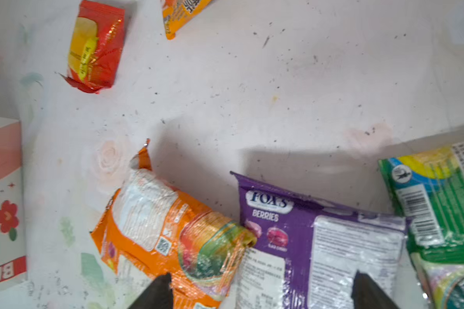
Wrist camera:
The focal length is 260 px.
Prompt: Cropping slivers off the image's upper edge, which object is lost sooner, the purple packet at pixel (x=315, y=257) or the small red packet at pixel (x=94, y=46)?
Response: the small red packet

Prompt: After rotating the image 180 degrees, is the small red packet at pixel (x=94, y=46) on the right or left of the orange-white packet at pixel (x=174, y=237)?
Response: right

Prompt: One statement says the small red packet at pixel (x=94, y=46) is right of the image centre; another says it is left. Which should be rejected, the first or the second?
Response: the first

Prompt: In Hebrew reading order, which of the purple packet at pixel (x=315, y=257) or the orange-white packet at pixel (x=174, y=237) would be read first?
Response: the purple packet

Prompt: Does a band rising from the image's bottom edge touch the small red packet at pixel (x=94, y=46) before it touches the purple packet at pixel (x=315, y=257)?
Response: no

